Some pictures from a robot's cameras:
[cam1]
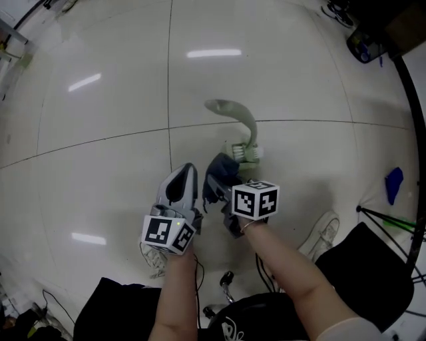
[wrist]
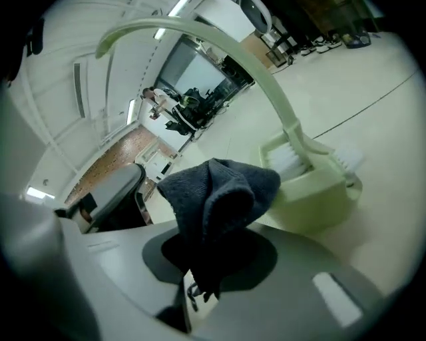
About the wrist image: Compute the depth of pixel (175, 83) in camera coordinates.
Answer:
2.80 m.
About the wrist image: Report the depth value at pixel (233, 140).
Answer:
0.48 m.
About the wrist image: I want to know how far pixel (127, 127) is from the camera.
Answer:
3.42 m.
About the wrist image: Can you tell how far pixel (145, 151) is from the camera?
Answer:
1.81 m.
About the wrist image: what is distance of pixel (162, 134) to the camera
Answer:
4.10 m.
